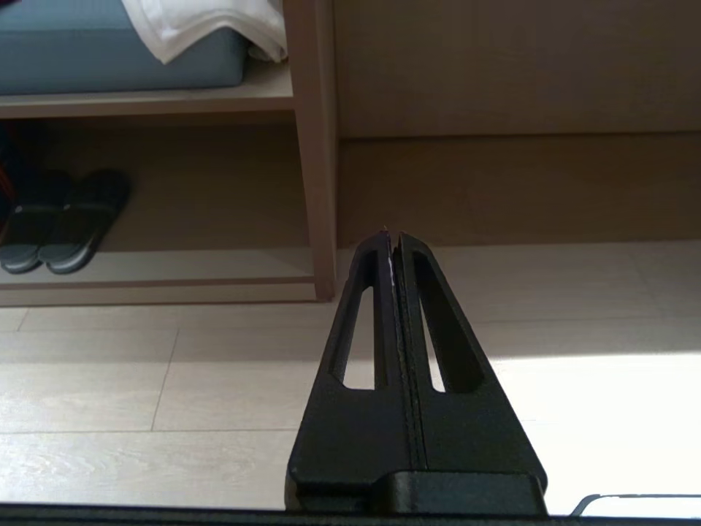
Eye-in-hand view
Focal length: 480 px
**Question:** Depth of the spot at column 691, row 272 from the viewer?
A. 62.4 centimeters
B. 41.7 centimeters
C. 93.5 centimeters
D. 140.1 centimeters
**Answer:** C. 93.5 centimeters

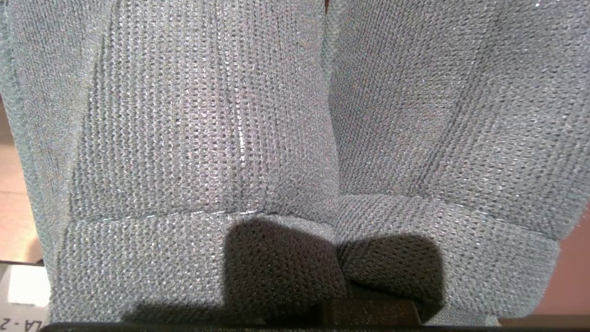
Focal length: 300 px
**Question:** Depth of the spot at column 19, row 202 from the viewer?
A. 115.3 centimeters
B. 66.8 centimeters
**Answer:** B. 66.8 centimeters

